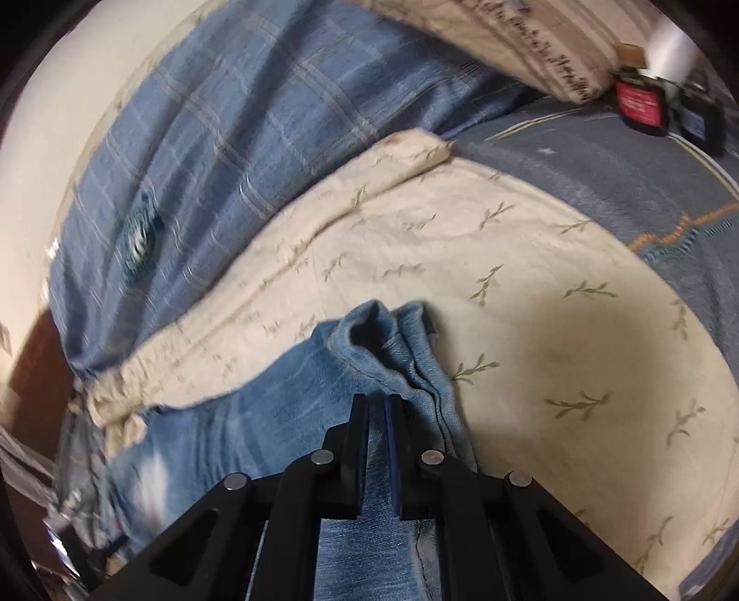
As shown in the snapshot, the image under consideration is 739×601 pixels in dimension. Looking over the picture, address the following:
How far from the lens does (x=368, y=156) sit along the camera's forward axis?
0.815ft

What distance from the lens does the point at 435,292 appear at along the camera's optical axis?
0.480 feet

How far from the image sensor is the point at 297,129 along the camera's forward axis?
26.6 cm

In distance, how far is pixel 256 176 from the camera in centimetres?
29.2

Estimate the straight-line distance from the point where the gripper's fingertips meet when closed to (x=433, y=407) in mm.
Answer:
36

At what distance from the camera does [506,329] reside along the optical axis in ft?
0.383

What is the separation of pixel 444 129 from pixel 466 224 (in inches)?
9.19

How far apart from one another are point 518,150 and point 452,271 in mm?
127

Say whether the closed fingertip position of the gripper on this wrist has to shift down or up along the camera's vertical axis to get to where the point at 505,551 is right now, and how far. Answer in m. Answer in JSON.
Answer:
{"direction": "down", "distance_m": 0.020}

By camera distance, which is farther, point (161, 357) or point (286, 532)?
point (161, 357)

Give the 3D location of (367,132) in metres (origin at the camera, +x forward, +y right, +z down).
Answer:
(0.277, -0.008, -0.225)

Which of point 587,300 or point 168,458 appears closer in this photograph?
point 587,300

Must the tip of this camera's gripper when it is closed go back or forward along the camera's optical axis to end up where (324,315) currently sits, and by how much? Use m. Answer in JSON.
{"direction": "forward", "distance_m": 0.046}

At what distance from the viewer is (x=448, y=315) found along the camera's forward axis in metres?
0.136

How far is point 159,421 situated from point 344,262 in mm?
268

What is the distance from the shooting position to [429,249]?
164 millimetres

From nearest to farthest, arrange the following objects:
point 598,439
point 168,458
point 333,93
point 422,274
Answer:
point 598,439
point 422,274
point 168,458
point 333,93

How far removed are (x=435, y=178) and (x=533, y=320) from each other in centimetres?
14.3

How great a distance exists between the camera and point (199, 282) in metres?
0.360

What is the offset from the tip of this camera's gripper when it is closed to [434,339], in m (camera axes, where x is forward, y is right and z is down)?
(0.001, 0.027, -0.030)

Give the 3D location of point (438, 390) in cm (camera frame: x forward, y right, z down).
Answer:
(10.8, 2.5, 2.6)

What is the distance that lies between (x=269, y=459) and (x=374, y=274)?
125 mm

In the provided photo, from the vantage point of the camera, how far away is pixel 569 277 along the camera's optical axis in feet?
0.362

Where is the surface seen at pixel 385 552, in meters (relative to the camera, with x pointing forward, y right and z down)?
(0.078, 0.004, 0.082)

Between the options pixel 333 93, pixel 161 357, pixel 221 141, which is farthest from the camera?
pixel 161 357

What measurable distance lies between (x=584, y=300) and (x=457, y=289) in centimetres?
6.5

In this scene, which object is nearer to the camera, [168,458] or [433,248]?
[433,248]
